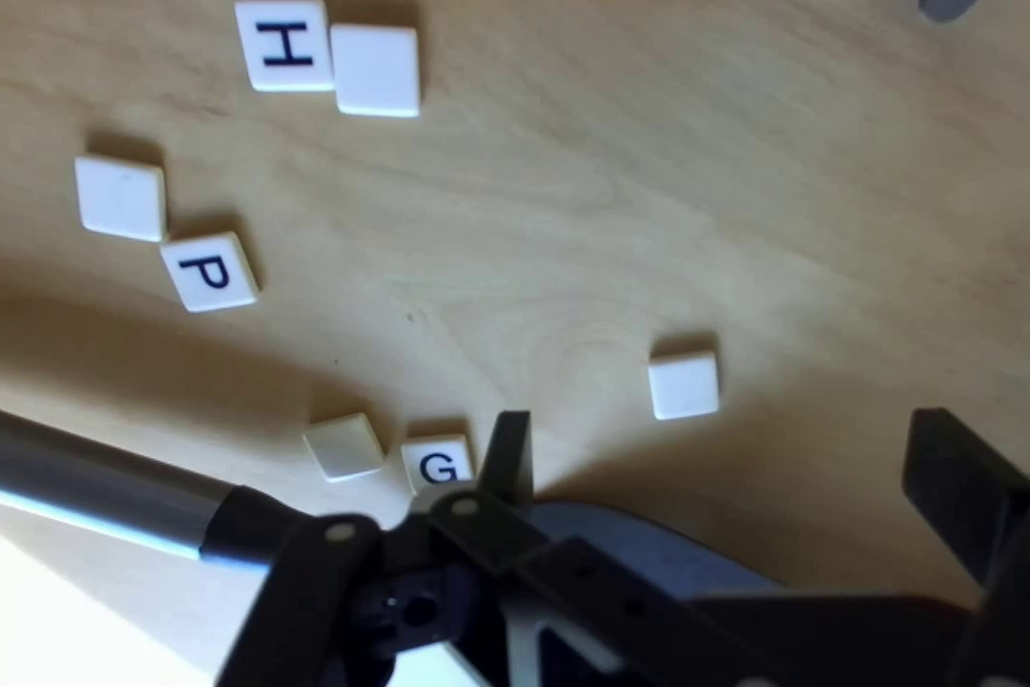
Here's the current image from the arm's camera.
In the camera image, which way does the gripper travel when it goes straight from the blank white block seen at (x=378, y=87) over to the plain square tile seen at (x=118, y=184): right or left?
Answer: left
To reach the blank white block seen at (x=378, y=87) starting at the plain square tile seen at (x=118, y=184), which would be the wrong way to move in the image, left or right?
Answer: left
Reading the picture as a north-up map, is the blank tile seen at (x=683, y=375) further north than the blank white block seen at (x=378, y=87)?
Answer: no
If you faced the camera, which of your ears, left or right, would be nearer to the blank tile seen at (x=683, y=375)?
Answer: left
